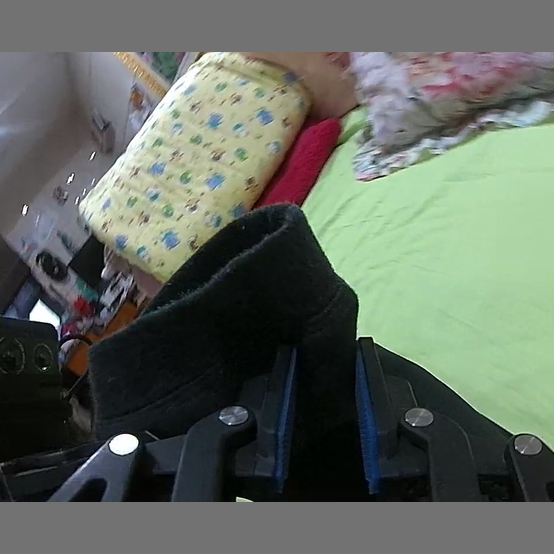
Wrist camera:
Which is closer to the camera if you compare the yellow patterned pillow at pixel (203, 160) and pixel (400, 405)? pixel (400, 405)
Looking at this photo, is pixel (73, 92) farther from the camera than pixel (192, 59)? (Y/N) Y.
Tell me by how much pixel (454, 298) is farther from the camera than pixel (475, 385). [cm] 6.0
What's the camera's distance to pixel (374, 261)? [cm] 39.2
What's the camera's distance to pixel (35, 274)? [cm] 249.1
